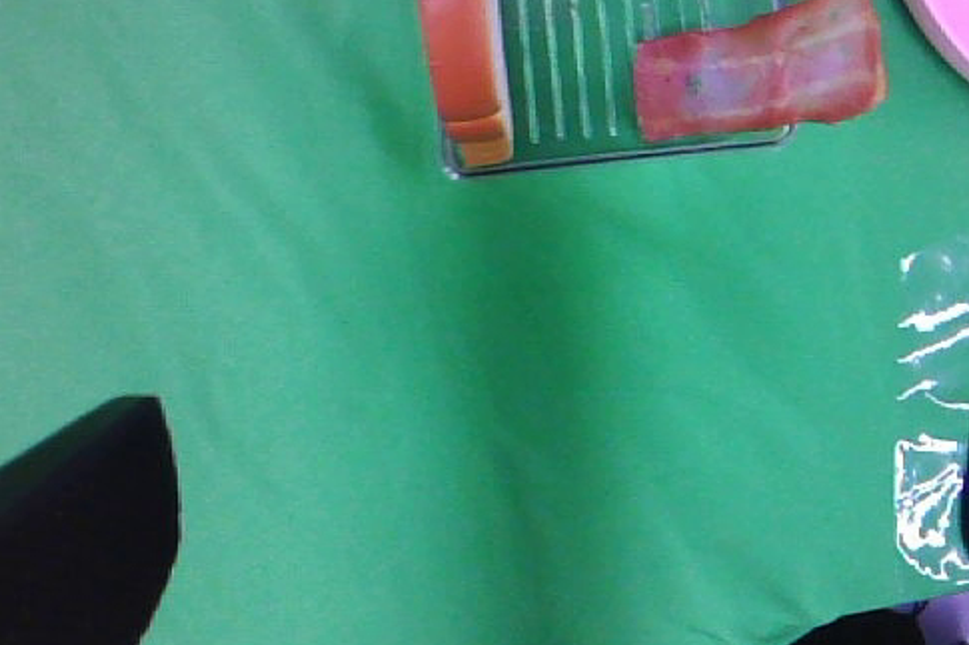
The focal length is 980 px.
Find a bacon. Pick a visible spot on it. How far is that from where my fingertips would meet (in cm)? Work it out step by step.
Where the fingertips would meet: at (568, 459), depth ≈ 12.1 cm
Bacon: at (806, 62), depth ≈ 34.9 cm
Forward = object depth − fingertip depth = 34.9 − 12.1 = 22.8 cm
Right of the fingertips ≈ 8.4 cm
Down from the fingertips ≈ -8.0 cm
Straight-line distance = √(forward² + right² + down²) = √(22.8² + 8.4² + (-8.0)²) = 25.6 cm
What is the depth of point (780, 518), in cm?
40.5
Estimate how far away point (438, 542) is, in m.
0.386
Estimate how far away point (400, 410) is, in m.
0.386
